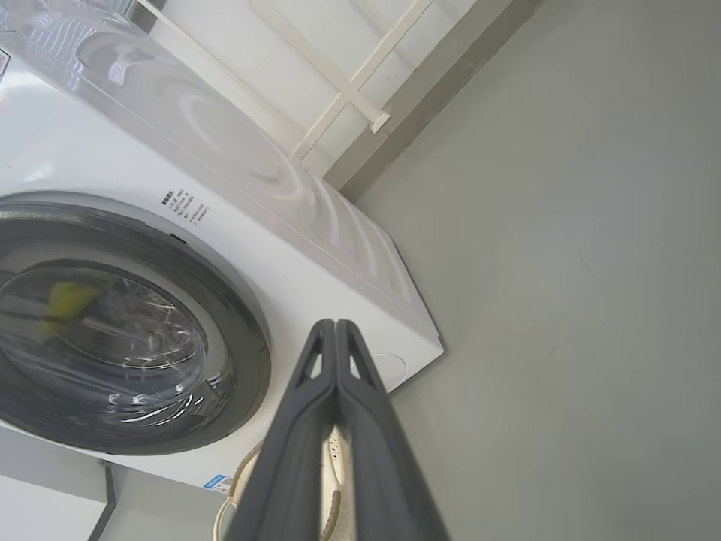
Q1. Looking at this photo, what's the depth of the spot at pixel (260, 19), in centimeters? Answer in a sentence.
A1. In camera coordinates, the spot at pixel (260, 19) has a depth of 95.4 centimeters.

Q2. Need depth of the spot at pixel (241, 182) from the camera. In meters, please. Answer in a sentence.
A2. The estimated depth of the spot at pixel (241, 182) from the camera is 0.460 meters.

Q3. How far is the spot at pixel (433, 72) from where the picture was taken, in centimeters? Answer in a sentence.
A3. Seen from the camera, the spot at pixel (433, 72) lies at a depth of 111.4 centimeters.

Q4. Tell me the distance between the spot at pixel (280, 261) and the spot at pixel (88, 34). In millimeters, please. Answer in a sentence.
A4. A straight line from the spot at pixel (280, 261) to the spot at pixel (88, 34) would be 381 millimeters long.

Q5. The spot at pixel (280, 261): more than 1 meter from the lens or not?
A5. nope

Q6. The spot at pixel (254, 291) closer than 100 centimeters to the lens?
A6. yep

